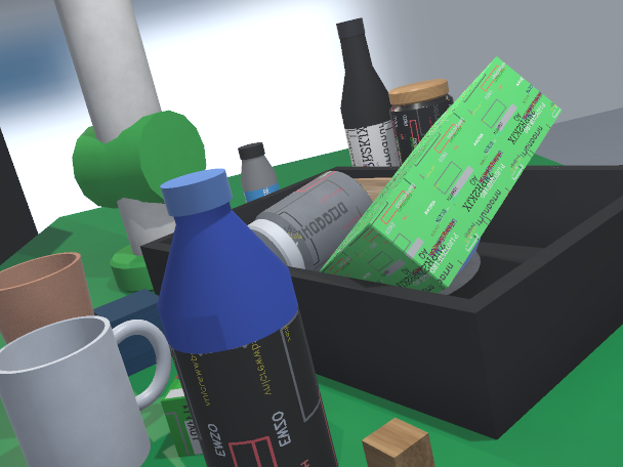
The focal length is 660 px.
estimated depth of the mug located at column 78, row 397 (inches):
14.7
camera-nearest of the point at column 433, row 161 and the cube located at column 399, row 452:
cube located at column 399, row 452
estimated 3D distance, the bottle located at column 239, row 341 to the jar located at column 313, row 220 (inches):
9.2
farther target (the bottle located at column 239, row 341, the point at column 185, row 448):
point at column 185, row 448
straight-line distance the mug located at column 78, row 397 to the cube located at column 399, row 452 (inches):
7.2
spatial distance the point at column 433, row 161 to the point at column 607, row 260 (inches):
5.0
